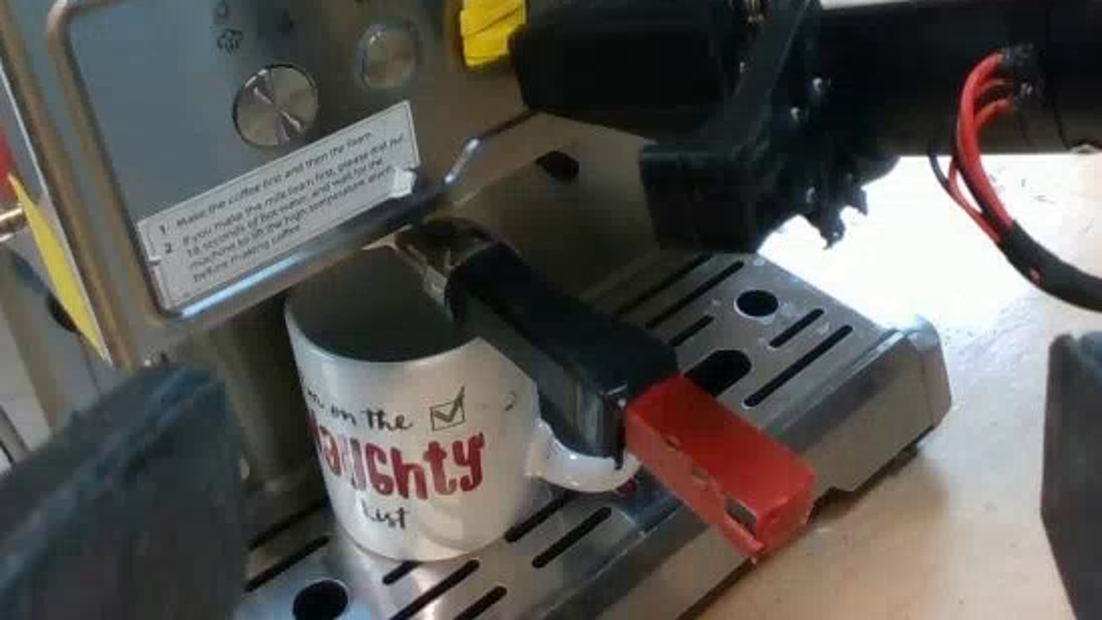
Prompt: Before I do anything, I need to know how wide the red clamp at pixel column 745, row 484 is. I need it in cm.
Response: Somewhere near 2.4 centimetres.

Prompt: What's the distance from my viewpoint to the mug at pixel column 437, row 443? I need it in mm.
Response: I'd say 403 millimetres.

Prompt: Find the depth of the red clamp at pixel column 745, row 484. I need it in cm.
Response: Maybe 27.8 centimetres.

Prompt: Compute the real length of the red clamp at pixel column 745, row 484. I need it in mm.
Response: I'd say 49 millimetres.

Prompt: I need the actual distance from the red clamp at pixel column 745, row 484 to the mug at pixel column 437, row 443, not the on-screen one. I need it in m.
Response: ~0.154 metres

